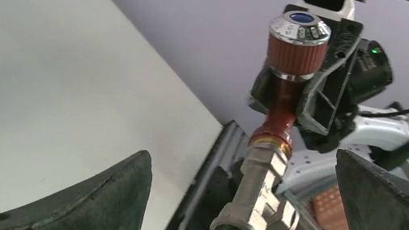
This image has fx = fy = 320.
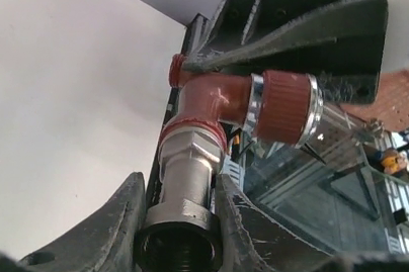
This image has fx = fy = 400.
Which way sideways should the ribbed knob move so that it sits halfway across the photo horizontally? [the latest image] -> left
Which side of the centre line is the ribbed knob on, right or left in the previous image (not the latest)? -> right
